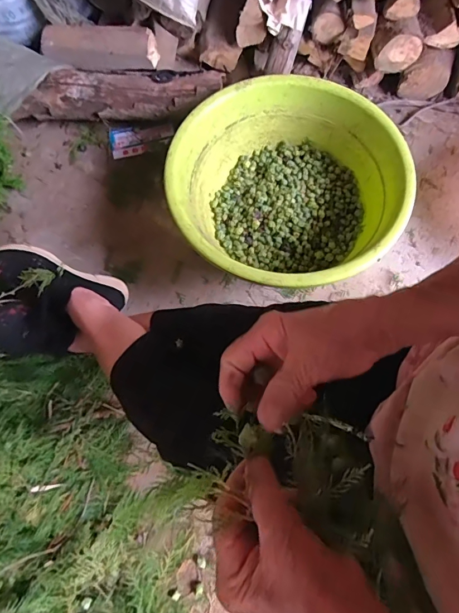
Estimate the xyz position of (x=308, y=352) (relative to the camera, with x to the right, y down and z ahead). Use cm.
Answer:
(5.6, 3.0, 27.3)

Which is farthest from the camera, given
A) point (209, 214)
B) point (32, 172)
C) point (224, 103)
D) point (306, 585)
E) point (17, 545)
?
point (32, 172)

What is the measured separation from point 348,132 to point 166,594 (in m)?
0.902

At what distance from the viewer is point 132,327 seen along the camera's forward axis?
25.58 inches

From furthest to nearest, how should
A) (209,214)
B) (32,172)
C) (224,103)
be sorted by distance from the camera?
(32,172)
(209,214)
(224,103)

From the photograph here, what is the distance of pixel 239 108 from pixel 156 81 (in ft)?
0.717

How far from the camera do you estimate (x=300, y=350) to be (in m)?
0.276

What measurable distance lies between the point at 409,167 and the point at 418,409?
1.684ft

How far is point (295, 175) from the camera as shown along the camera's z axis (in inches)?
33.70

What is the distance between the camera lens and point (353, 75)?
36.02 inches

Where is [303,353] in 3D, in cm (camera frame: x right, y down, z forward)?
(5.2, 3.0, 27.4)

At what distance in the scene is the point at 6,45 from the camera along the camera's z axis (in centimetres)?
85.7

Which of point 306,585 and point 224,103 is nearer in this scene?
point 306,585

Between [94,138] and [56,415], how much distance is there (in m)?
0.650

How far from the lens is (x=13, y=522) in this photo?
2.272ft

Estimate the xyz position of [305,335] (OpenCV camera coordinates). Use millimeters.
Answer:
(55, 18, 279)

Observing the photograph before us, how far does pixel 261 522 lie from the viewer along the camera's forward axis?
0.257 metres

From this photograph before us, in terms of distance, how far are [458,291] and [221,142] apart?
0.678 metres

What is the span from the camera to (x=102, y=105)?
87.1 centimetres

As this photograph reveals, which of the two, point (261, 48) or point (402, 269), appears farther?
point (261, 48)

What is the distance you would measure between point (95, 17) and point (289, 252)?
2.832 ft

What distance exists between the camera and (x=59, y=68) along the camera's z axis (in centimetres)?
88.2
